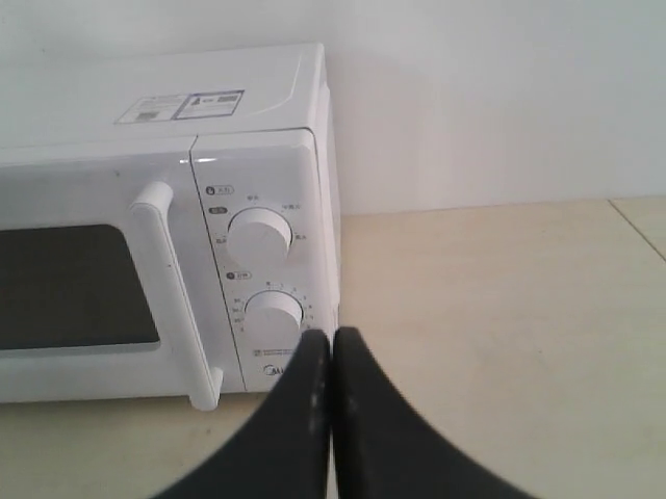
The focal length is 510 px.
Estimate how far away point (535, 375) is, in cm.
47.8
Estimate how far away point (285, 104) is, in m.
0.395
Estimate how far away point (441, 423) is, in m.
0.443
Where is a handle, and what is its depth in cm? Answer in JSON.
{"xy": [164, 286], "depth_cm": 35.9}
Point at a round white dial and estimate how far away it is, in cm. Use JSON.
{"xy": [260, 234], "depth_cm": 35.2}
